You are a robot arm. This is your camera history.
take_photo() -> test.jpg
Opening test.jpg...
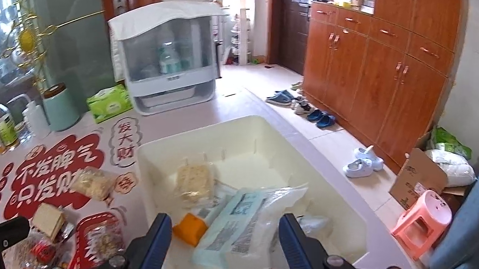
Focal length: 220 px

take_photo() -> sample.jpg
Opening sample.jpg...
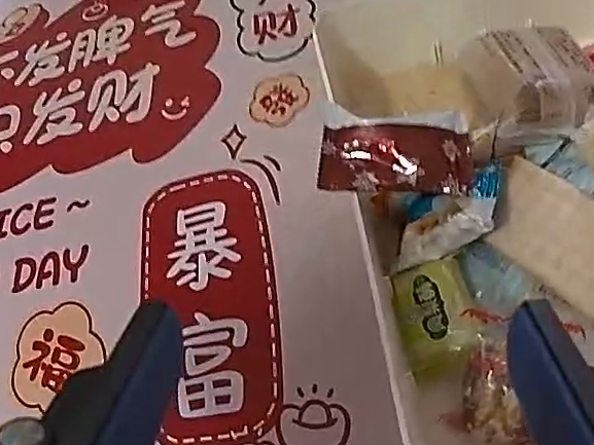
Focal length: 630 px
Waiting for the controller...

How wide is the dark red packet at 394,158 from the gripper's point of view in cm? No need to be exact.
around 4 centimeters

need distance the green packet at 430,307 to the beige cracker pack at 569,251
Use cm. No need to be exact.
around 8 centimeters

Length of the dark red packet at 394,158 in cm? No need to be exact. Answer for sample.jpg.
around 8 centimeters

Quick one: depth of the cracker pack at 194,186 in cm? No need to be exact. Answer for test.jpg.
around 33 centimeters

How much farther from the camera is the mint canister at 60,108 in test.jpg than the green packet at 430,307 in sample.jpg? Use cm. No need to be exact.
19 centimeters

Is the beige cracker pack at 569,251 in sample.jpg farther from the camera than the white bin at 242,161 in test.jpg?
no

